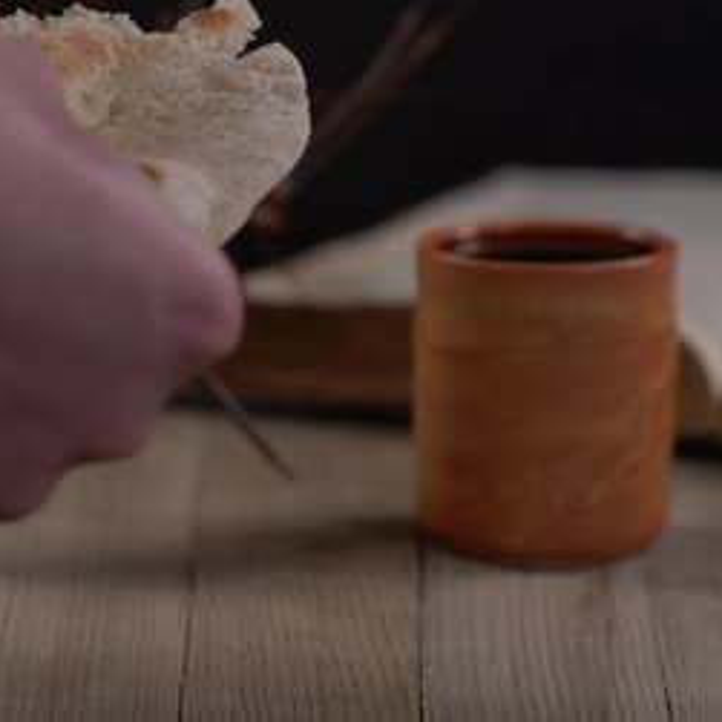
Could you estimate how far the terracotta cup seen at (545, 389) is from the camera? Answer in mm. approximately 973 mm
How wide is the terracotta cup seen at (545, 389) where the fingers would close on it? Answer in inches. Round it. approximately 3 in
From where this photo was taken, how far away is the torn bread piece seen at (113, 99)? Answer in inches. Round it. approximately 31 in
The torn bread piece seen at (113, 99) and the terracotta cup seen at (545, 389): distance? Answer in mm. approximately 234 mm
